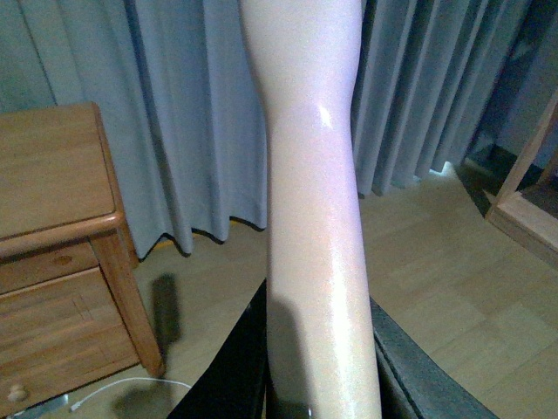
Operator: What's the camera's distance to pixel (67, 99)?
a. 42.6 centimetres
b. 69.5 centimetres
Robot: b.
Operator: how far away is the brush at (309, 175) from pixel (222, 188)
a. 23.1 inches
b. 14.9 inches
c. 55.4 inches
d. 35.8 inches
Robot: d.
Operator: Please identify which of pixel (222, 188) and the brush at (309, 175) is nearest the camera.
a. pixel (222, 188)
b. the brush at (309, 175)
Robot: b.
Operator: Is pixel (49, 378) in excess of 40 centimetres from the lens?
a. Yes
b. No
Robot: a.
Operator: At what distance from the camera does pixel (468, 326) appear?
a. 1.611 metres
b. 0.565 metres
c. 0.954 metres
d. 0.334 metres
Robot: c.
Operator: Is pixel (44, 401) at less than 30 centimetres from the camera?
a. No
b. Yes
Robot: a.
